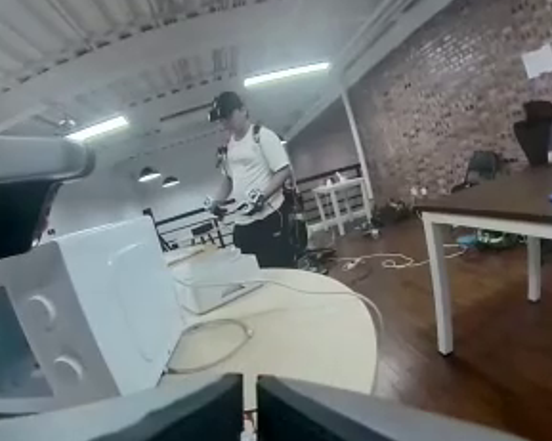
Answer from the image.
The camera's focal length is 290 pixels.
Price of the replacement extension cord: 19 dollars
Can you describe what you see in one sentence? A person in a white T-shirt and dark cap stands holding controllers behind a round table with a white microwave on it, in a room with a brick wall and wooden floor.
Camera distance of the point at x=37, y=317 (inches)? 10
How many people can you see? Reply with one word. One
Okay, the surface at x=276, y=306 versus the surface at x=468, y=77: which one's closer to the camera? surface at x=276, y=306
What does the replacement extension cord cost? 19 dollars
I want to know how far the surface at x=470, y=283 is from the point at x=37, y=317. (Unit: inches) 88
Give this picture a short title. Person with controllers near a microwave
